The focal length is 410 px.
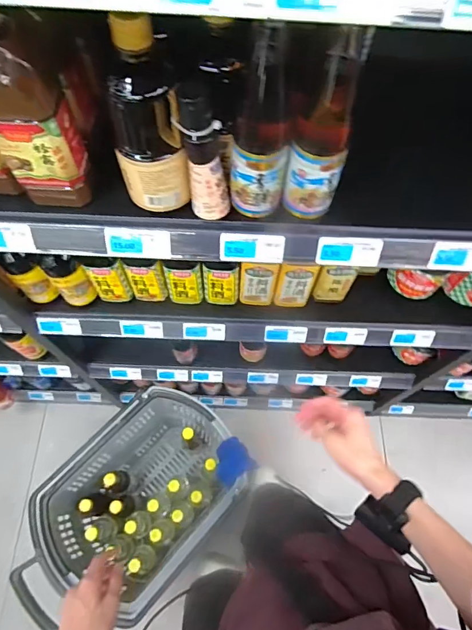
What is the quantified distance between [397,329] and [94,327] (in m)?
0.60

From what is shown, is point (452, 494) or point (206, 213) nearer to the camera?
point (206, 213)

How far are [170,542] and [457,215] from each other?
113.4cm

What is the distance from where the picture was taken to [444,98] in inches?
26.75

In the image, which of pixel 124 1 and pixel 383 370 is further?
pixel 383 370

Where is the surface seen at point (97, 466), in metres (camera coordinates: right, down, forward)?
(-0.378, 0.412, 1.149)

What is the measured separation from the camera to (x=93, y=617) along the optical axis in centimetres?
50.7

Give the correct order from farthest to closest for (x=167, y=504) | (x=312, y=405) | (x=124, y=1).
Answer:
(x=167, y=504) → (x=312, y=405) → (x=124, y=1)

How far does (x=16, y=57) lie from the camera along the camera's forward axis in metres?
0.35

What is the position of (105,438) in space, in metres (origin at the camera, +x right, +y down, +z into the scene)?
(-0.344, 0.326, 1.108)

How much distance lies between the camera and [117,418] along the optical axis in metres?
1.11

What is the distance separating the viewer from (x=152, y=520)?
1.20 m

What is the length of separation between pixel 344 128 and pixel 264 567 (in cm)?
54.0

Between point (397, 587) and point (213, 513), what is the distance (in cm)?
66.4

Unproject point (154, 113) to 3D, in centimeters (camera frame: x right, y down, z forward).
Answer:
(-8.2, -20.2, 40.8)

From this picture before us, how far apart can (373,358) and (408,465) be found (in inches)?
34.25

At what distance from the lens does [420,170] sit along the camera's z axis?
2.465 feet

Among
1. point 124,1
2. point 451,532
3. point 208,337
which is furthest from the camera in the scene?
point 208,337

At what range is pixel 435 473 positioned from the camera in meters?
1.72

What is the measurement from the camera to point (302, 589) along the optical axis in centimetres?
49.1

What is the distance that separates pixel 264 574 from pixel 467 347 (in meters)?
0.60

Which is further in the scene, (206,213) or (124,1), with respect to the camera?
(206,213)

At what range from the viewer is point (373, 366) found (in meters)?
1.16
